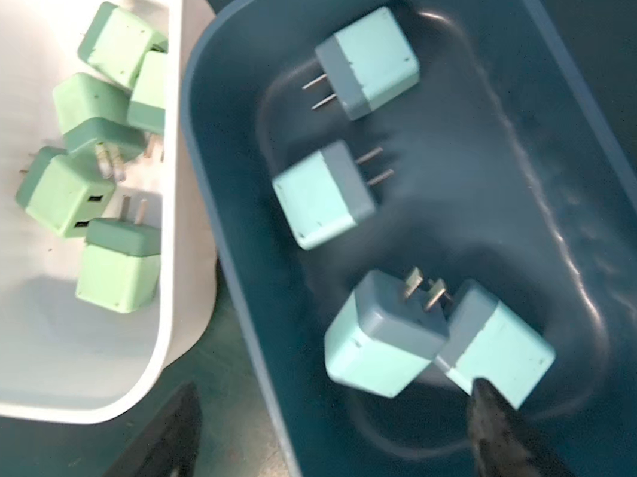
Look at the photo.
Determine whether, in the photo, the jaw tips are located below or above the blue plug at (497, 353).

below

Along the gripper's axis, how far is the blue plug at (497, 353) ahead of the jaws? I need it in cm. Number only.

7.7

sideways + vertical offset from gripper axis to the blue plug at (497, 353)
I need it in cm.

right 7.6 / down 6.3

